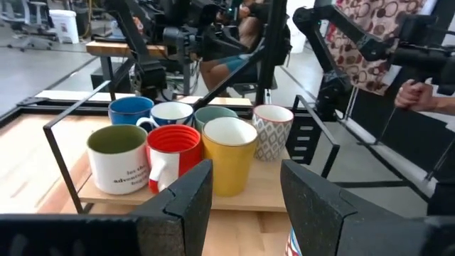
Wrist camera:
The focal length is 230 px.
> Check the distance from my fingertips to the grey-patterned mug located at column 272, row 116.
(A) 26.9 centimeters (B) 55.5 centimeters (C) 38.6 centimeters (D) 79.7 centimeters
C
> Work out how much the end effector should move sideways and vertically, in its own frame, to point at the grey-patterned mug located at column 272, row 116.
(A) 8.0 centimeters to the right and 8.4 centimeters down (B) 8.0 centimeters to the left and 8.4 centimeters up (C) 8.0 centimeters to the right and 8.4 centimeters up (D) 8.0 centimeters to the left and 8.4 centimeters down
A
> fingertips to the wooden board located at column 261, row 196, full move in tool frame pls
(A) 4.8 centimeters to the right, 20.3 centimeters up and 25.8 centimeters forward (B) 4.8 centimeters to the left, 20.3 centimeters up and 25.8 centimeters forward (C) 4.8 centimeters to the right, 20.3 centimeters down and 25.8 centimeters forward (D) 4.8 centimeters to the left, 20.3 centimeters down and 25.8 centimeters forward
C
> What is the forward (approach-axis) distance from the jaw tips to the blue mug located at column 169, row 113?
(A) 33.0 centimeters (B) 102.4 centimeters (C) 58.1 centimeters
A
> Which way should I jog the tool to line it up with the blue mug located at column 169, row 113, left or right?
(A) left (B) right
A
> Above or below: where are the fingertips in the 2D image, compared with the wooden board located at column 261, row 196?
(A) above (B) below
A
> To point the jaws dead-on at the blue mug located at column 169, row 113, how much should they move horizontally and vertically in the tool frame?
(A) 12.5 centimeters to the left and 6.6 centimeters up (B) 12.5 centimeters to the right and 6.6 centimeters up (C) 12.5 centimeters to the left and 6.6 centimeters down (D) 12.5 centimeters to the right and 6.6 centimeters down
C
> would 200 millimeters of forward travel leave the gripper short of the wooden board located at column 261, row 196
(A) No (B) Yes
B
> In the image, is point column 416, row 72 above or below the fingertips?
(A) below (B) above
B
